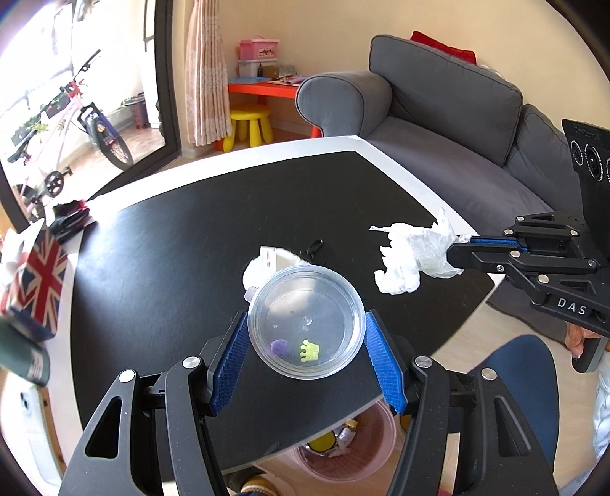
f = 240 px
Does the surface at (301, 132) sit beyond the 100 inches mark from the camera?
no
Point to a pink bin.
(343, 450)
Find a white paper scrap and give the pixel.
(274, 260)
